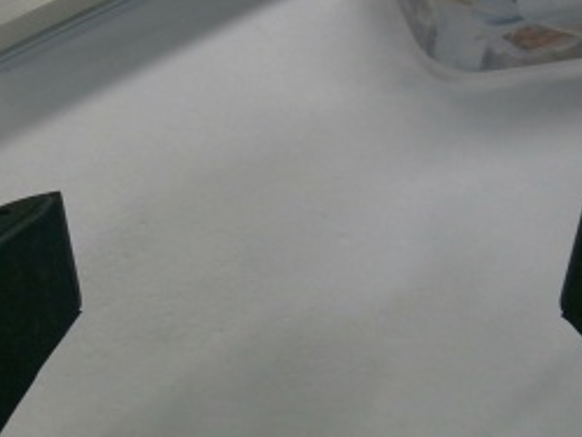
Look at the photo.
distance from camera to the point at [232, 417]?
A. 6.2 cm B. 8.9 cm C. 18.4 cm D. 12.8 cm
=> D
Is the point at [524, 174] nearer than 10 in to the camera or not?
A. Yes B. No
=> A
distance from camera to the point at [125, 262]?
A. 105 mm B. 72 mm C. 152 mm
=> C
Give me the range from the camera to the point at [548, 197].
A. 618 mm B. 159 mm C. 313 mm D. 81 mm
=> B
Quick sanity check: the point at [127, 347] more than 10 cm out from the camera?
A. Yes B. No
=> A
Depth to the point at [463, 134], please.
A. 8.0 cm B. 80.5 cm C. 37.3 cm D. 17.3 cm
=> D
